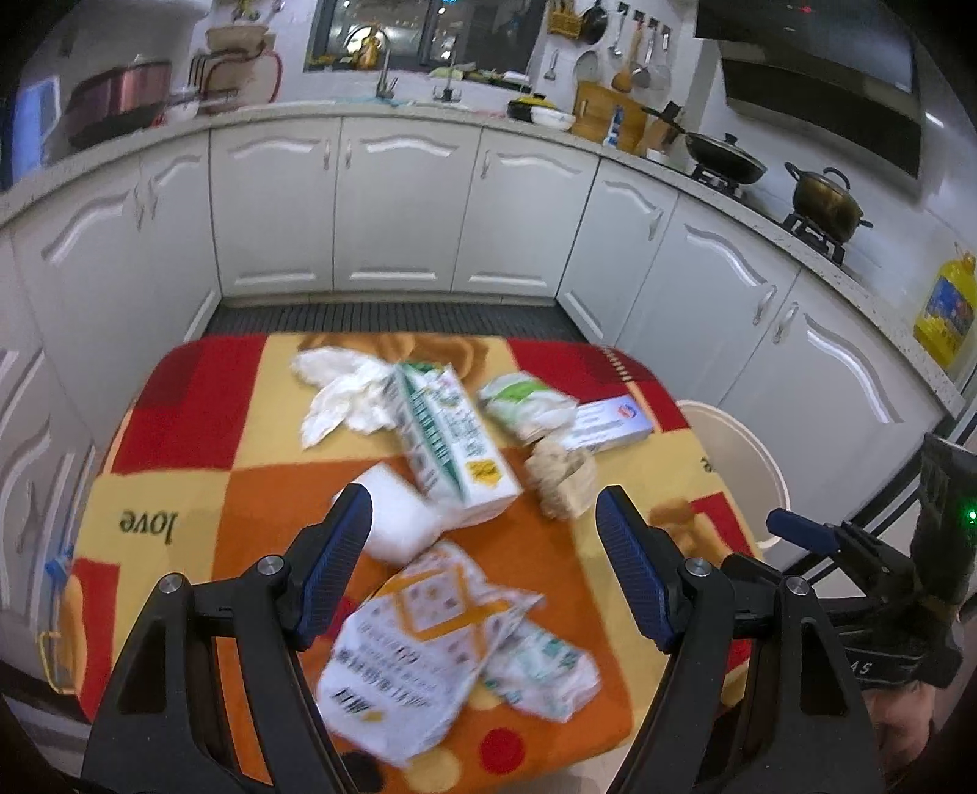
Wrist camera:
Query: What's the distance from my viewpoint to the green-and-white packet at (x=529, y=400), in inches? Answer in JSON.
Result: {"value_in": 11.7}
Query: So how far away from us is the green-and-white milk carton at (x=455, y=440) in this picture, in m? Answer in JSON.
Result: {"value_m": 0.238}
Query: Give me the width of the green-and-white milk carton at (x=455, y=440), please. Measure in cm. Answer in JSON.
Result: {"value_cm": 5.7}
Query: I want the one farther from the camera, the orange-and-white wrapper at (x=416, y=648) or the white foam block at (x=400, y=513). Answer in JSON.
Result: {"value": "white foam block"}
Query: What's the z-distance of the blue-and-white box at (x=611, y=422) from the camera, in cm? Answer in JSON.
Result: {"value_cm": 32.4}
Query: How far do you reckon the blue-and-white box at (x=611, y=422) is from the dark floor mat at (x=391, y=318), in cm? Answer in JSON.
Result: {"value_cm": 115.2}
